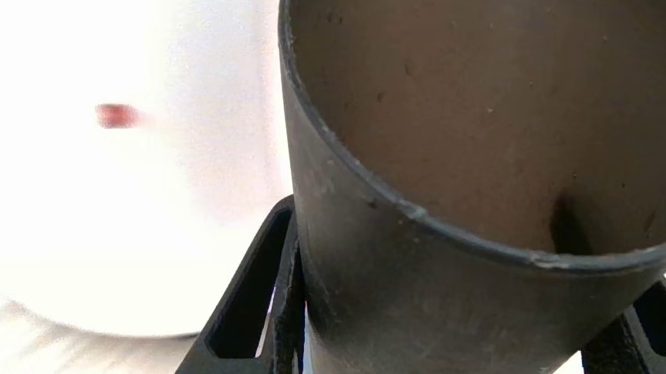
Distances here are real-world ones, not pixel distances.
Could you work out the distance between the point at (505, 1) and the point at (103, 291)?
A string stretched from the point at (505, 1) to the point at (103, 291) would measure 7.1 in.

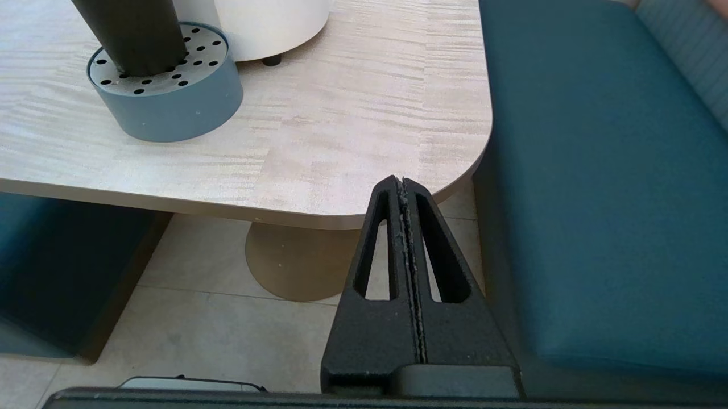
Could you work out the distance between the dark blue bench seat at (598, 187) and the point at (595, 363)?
A string stretched from the dark blue bench seat at (598, 187) to the point at (595, 363) would measure 13.0 in.

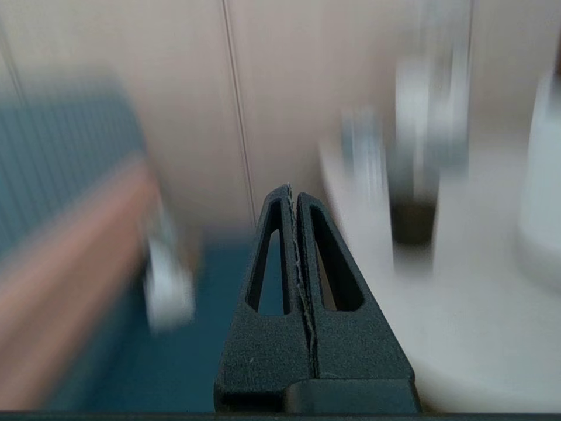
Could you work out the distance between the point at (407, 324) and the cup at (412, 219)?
A string stretched from the point at (407, 324) to the cup at (412, 219) would measure 6.4 in.

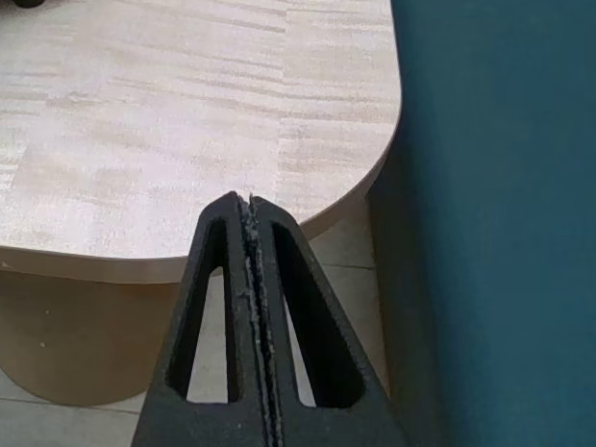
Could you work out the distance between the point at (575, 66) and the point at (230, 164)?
A string stretched from the point at (575, 66) to the point at (230, 164) would measure 30.8 in.

